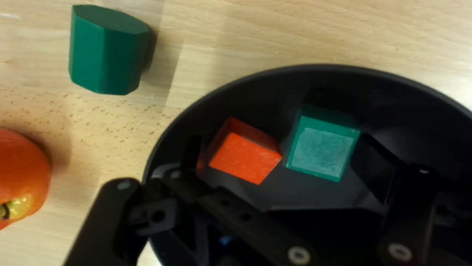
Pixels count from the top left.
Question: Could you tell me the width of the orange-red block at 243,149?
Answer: About 4 centimeters.

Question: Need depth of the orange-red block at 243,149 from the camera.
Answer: Depth: 15 centimeters.

